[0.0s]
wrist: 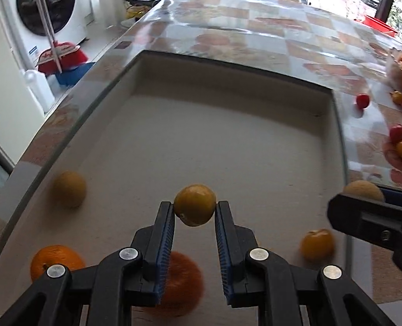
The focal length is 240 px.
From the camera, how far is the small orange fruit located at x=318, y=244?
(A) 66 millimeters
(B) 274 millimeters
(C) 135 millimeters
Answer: C
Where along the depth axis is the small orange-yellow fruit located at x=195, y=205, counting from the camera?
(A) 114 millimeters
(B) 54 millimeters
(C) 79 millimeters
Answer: A
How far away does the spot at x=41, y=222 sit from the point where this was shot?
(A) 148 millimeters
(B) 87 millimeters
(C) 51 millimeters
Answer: A
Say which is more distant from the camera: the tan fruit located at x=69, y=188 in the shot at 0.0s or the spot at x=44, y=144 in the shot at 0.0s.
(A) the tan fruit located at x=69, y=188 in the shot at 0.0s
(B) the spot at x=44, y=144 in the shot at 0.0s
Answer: B
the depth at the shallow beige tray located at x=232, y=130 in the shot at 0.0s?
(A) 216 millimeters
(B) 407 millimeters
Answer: A
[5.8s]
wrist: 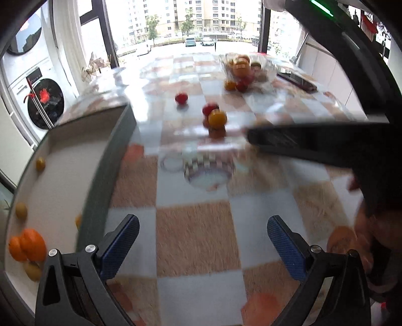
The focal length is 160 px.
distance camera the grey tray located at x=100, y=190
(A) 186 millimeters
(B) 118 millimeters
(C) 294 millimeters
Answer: B
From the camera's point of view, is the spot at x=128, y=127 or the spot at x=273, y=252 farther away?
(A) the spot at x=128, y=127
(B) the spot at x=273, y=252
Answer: A
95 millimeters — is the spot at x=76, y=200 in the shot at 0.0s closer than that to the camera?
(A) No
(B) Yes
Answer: A
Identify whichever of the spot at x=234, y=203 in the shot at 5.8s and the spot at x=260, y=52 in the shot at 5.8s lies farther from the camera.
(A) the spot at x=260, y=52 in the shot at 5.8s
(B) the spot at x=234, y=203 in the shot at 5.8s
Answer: A
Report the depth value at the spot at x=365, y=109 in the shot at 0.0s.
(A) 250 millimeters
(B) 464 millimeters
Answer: A
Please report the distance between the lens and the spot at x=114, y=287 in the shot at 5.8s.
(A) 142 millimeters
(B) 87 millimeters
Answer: B
